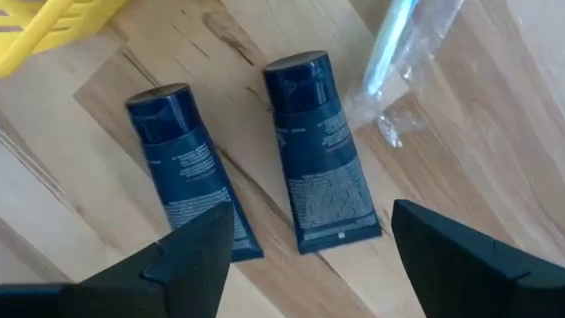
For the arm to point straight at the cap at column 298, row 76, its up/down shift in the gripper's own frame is 40 mm up.
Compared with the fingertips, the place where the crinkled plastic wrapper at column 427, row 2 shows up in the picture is higher.
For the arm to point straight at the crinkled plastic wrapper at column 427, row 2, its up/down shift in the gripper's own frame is 69 mm up.
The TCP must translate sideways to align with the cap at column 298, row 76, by 7 mm left.
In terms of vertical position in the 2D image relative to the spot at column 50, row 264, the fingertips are further up.
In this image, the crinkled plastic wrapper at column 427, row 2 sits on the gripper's right.
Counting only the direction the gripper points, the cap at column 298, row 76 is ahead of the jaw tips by 37 mm.
